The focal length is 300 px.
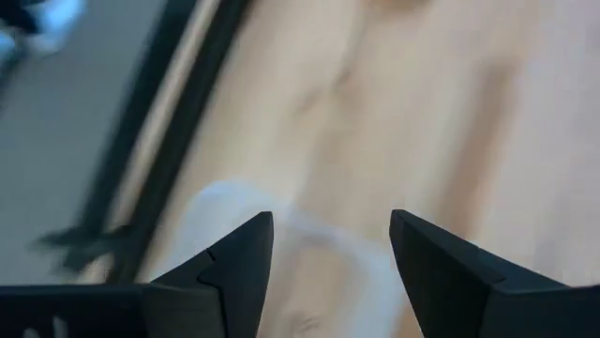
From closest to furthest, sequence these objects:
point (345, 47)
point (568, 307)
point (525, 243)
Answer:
point (568, 307) → point (525, 243) → point (345, 47)

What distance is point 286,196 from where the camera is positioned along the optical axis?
240 millimetres

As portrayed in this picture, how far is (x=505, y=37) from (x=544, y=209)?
0.139 m

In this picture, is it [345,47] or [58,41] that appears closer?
[345,47]

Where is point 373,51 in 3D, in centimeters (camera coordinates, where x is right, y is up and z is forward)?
(5.8, 10.0, 25.1)

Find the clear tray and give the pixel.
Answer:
(234, 207)

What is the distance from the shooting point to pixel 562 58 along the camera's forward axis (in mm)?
235

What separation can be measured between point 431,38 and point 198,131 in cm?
20.9

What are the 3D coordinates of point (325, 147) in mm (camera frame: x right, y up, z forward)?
(18, 19, 243)

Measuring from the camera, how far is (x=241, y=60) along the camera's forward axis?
0.859 ft

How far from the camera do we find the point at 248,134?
251 millimetres

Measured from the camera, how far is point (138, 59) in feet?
0.886

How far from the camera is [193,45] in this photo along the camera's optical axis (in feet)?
0.832

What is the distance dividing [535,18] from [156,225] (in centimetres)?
35.0

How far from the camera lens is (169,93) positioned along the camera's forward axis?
0.251m

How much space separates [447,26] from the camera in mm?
248

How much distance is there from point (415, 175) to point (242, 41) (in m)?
0.184

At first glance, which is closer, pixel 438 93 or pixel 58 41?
pixel 438 93
